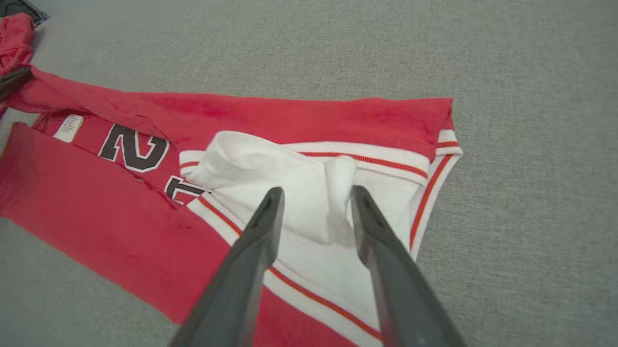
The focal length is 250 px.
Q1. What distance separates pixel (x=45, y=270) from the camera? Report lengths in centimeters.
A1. Roughly 20.0 cm from the viewpoint.

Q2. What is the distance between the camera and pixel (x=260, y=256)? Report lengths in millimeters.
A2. About 77 mm.

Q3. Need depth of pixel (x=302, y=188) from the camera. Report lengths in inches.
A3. The camera is 5.9 in from pixel (x=302, y=188).

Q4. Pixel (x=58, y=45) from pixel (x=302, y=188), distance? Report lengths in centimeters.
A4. Somewhere around 43.2 cm.

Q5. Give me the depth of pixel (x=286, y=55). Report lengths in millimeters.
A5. I'd estimate 223 mm.

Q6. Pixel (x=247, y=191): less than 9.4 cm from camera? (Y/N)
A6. N

